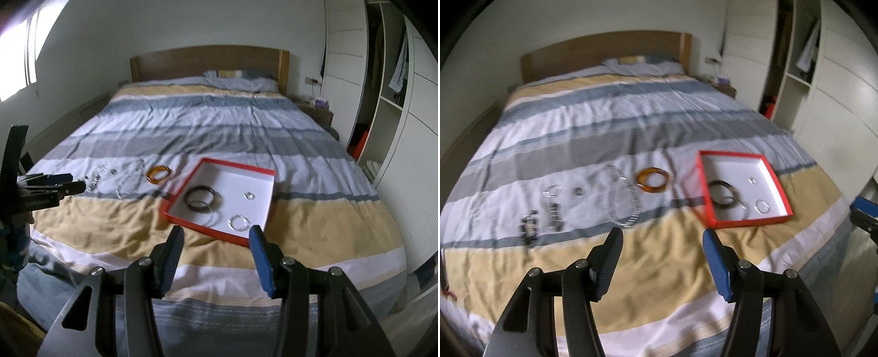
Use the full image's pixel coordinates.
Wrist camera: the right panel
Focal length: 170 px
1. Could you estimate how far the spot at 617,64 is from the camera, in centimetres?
126.2 centimetres
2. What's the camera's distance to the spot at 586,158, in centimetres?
42.9 centimetres
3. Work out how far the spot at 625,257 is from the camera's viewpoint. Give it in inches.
10.2 inches
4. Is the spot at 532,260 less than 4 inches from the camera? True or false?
false
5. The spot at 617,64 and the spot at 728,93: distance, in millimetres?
1246 millimetres
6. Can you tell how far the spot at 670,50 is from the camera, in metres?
1.384 metres
